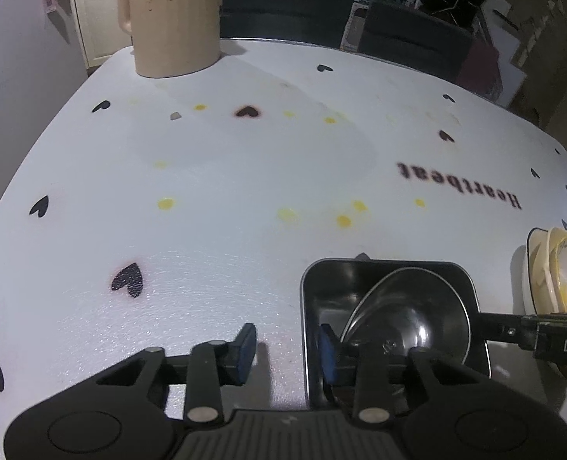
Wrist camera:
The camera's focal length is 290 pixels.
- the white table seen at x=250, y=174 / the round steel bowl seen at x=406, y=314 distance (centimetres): 19.3
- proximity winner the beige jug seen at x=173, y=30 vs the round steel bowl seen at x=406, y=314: round steel bowl
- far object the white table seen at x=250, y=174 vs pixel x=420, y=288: white table seen at x=250, y=174
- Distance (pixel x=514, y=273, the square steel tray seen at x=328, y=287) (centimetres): 25.4
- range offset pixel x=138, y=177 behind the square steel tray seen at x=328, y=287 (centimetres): 7.9
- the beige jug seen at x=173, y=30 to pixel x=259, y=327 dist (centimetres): 40.5
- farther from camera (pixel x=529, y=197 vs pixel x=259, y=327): pixel x=529, y=197
